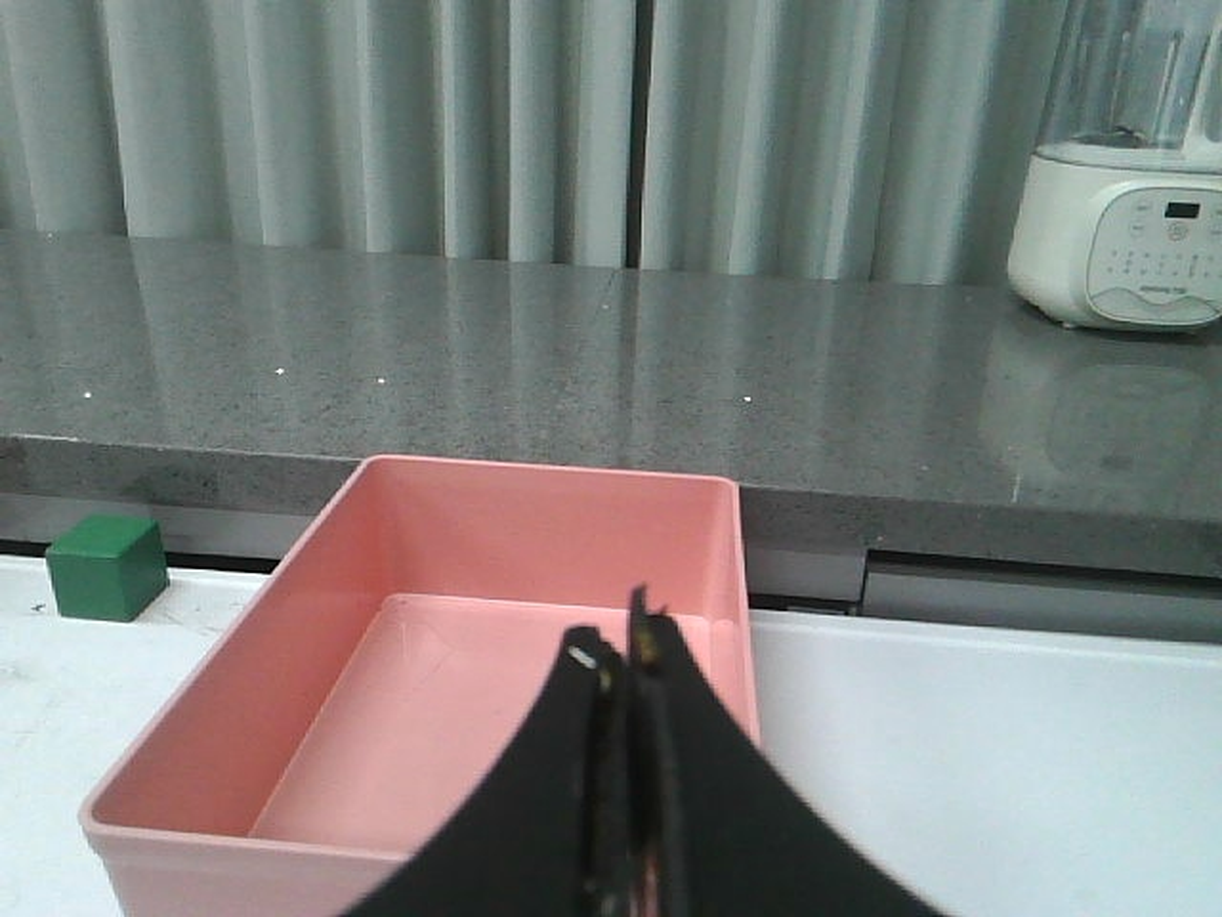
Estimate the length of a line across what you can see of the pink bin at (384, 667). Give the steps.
Real size ≈ 35.6 cm
Edge pixels: (88, 799), (737, 524)
Size in the image = √((737 − 88)² + (799 − 524)²) = 705 px
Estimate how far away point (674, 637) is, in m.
0.11
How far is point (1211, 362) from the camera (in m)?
0.91
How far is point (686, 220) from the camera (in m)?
1.20
